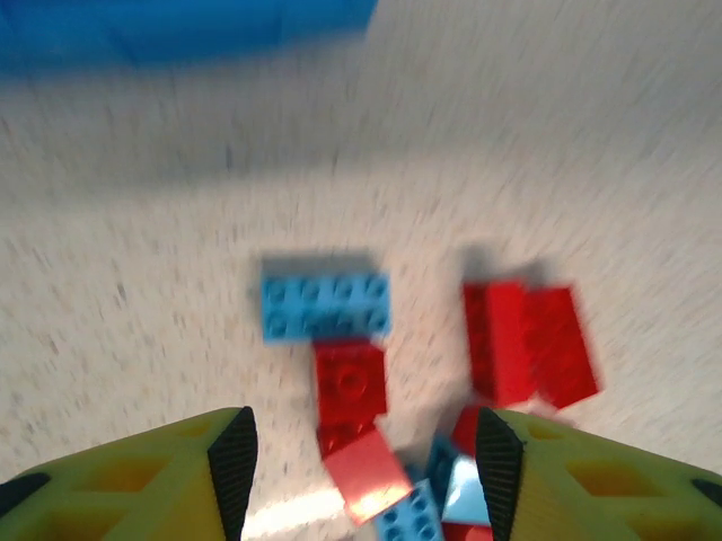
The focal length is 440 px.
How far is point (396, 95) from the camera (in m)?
0.24
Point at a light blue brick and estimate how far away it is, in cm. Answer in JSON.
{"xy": [340, 307], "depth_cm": 21.7}
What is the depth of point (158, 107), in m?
0.22
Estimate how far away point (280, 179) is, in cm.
23.1
